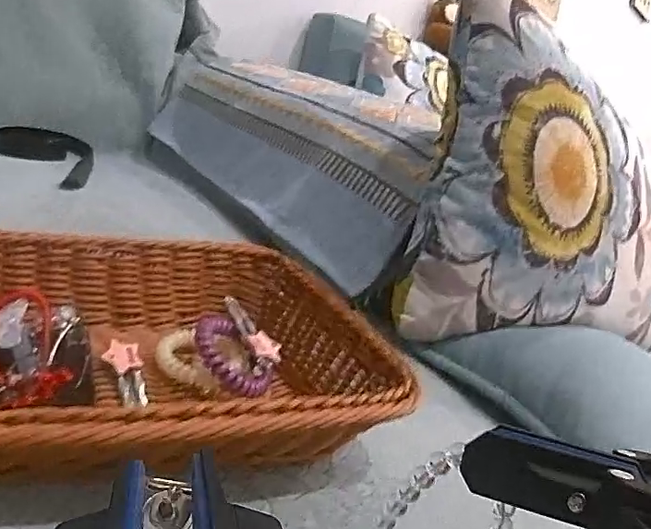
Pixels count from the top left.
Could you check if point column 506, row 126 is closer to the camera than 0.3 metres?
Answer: No
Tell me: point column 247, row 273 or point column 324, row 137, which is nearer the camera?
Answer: The nearer one is point column 247, row 273.
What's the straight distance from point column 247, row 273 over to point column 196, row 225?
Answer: It's about 0.328 metres.
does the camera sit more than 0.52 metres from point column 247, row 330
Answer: No
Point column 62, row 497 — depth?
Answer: Its depth is about 0.220 metres.
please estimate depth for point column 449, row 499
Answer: Depth: 0.331 metres.
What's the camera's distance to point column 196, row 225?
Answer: Depth: 0.722 metres.
